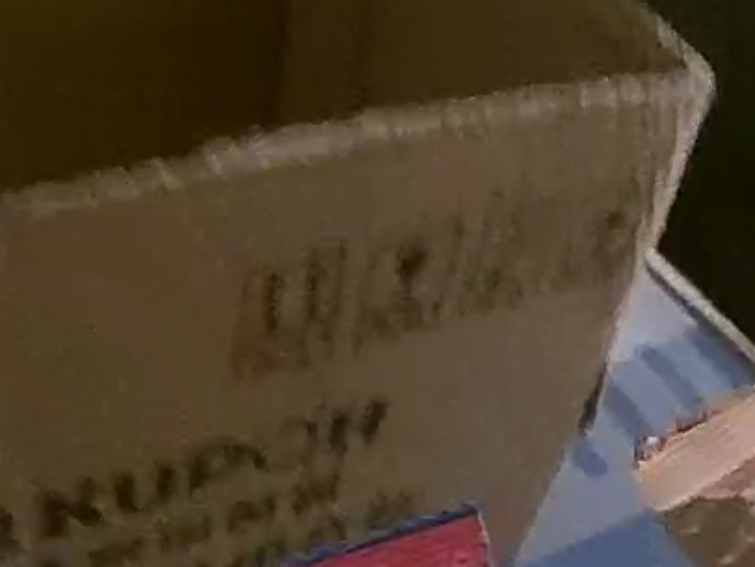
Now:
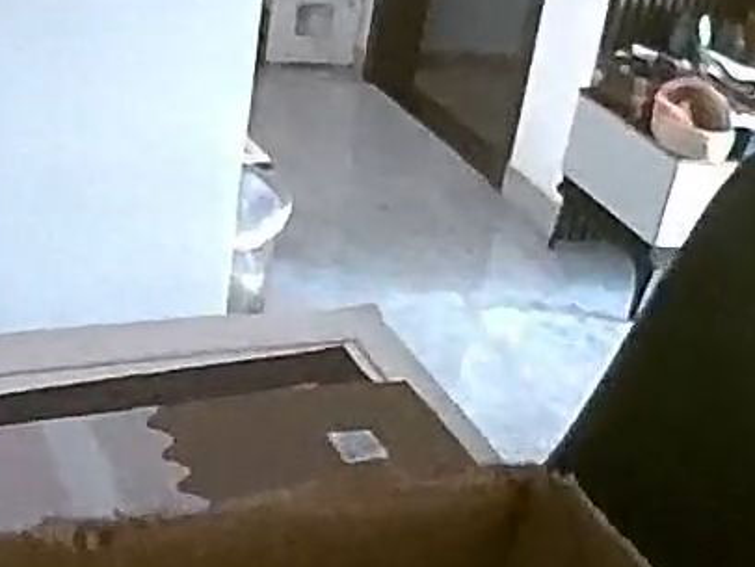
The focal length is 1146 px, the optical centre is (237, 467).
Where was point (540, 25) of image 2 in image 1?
out of view
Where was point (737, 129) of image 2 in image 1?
out of view
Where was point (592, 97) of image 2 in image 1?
out of view
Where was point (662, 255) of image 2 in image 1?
out of view
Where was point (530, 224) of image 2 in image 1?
out of view
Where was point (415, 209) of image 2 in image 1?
out of view
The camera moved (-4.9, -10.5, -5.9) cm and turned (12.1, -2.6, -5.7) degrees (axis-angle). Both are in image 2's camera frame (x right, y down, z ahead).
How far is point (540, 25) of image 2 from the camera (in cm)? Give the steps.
Match in image 1: out of view, so can't triangulate
Depth ~ 258.8 cm
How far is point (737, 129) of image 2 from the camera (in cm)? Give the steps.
Match in image 1: out of view, so can't triangulate
Depth ~ 214.6 cm
